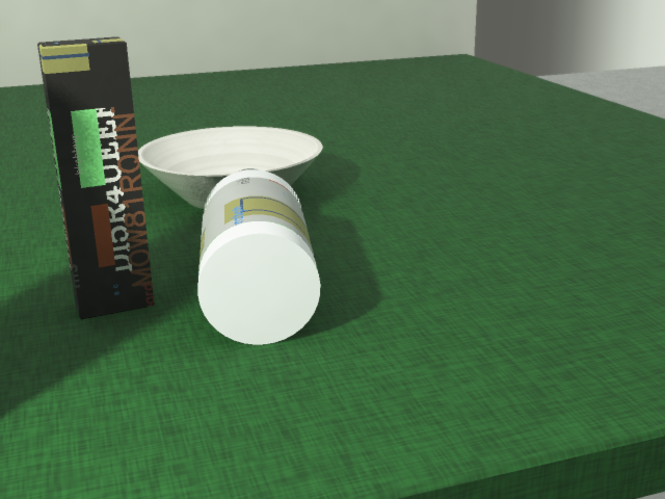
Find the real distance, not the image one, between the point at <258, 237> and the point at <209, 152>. 26.1 cm
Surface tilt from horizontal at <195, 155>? 48°
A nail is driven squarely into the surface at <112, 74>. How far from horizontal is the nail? 0°
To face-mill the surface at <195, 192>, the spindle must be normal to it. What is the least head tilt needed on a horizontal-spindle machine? 43°
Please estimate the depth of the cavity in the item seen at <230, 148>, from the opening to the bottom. 2.9 cm
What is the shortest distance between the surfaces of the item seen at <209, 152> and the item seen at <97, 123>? 9.7 cm
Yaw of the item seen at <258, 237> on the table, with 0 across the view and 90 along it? 83°
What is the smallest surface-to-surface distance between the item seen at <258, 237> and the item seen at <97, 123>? 2.4 cm
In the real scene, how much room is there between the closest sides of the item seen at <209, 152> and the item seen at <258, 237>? 1.7 cm
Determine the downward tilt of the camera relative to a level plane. 22°
